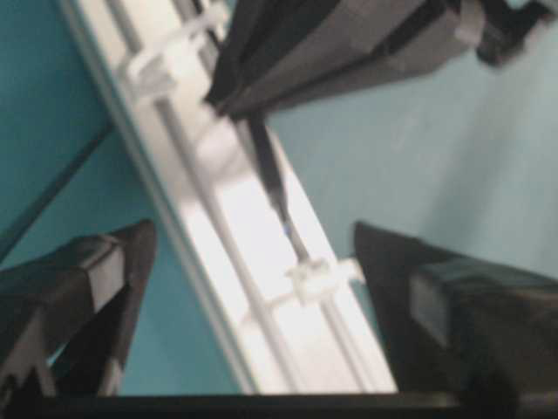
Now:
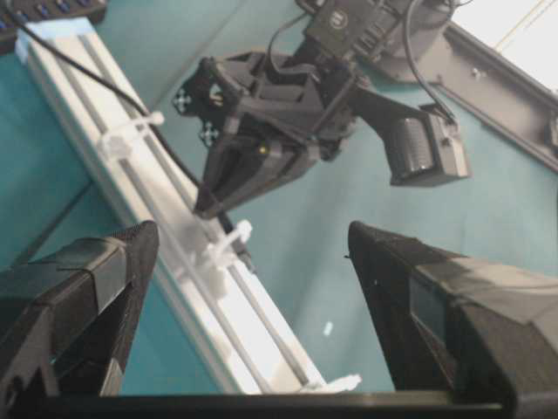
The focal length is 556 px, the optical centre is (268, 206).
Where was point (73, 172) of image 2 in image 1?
[82, 106]
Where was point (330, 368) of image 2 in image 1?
out of view
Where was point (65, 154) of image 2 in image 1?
[71, 71]
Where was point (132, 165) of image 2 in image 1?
[176, 110]
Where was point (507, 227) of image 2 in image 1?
out of view
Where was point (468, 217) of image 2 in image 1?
out of view
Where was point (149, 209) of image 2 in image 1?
[200, 194]
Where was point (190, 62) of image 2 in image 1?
out of view
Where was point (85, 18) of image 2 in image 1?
out of view
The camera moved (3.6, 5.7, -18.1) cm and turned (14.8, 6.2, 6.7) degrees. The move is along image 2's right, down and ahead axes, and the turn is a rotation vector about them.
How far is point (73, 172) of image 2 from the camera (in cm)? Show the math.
Same point in image 1: (82, 106)
Lens distortion: small
Corrected for the turn = (82, 106) rotated by (-14.8, -6.2, -6.7) degrees = (12, 276)
Shift in y = 276 - 172 = 104 px
Pixels from centre = 276 - 206 = 70 px
Depth = (focal length * move down - pixels from centre * move ahead) / shift = (556 * 5.7 - 70 * (-18.1)) / 104 = (3169.2 - (-1267)) / 104 = 4436.2 / 104 = 42.7 cm
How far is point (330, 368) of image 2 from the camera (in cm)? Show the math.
Same point in image 1: out of view, so can't triangulate
Estimated depth ~ 43.2 cm
